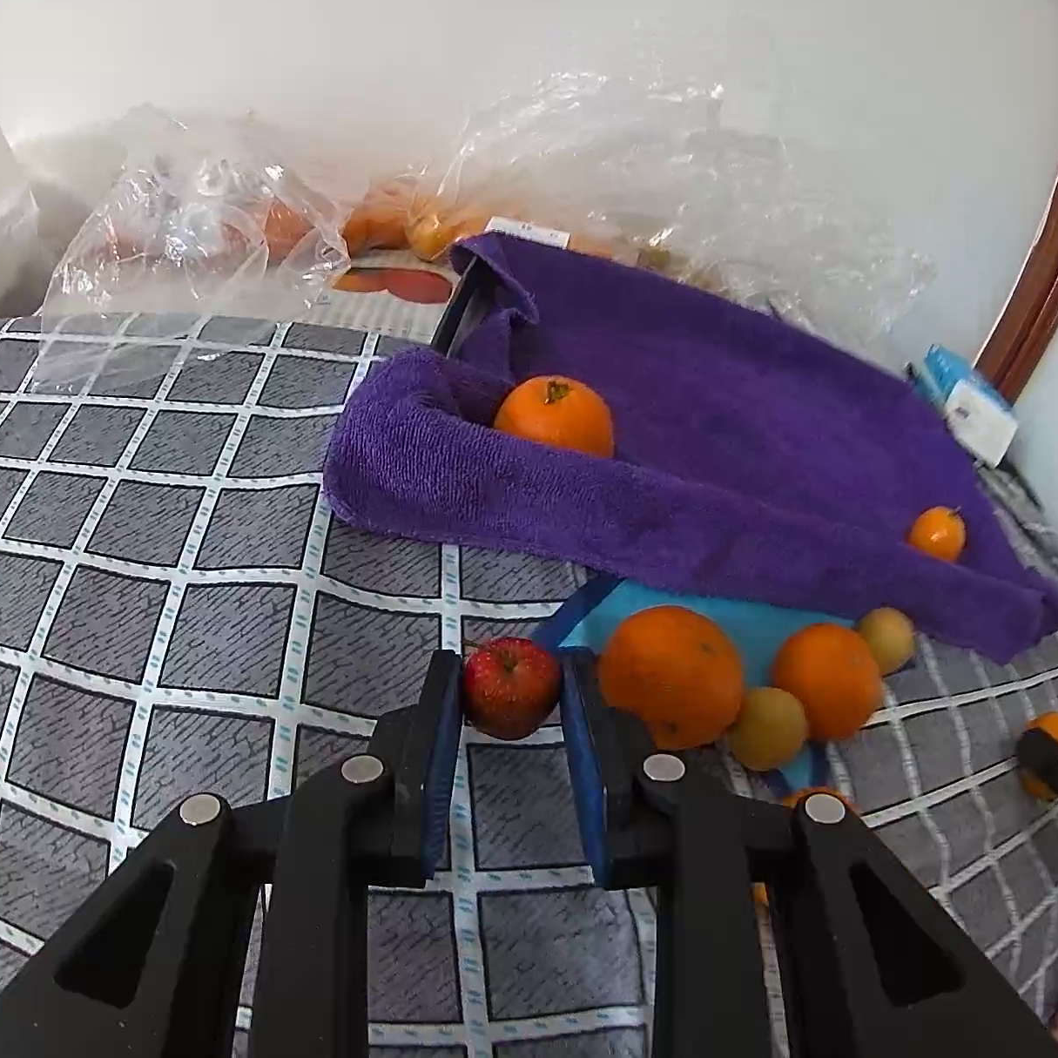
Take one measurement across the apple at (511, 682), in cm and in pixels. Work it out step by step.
Physical span ≈ 2.3 cm
Edge pixels: (511, 637), (511, 740)
Apparent span = 740 - 637 = 103 px
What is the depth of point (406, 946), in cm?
8.8
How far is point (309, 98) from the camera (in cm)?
30.5
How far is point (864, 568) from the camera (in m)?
0.168
